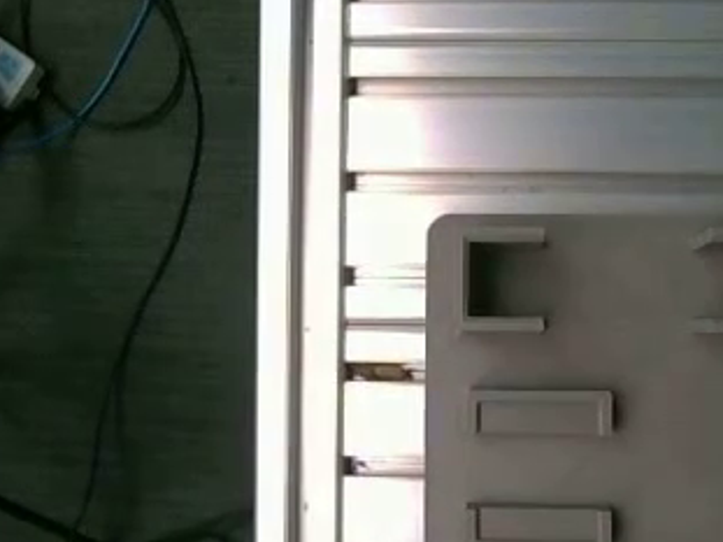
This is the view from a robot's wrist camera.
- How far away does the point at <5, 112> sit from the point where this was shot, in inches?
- approx. 52.3 inches
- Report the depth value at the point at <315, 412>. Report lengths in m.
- approx. 0.392 metres
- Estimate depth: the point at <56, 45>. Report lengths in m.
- approx. 1.339 metres
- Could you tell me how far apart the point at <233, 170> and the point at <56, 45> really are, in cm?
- approx. 30.4 centimetres
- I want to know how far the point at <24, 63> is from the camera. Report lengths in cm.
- approx. 132.3 centimetres
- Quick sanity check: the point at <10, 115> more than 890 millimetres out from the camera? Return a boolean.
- true
